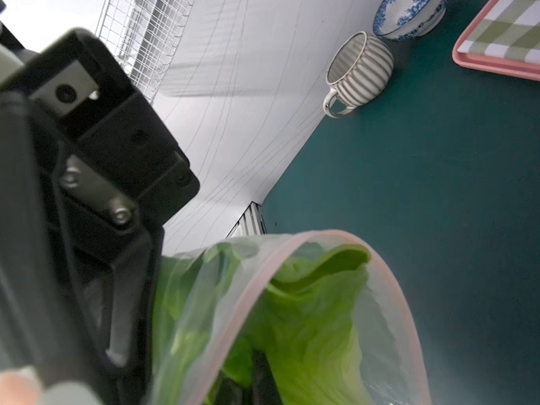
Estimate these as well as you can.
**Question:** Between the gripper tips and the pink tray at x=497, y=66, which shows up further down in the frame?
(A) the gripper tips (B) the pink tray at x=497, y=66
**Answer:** (A)

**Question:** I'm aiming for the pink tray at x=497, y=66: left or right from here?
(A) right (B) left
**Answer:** (A)

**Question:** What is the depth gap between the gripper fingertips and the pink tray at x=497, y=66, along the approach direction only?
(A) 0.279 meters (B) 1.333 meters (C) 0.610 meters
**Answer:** (A)

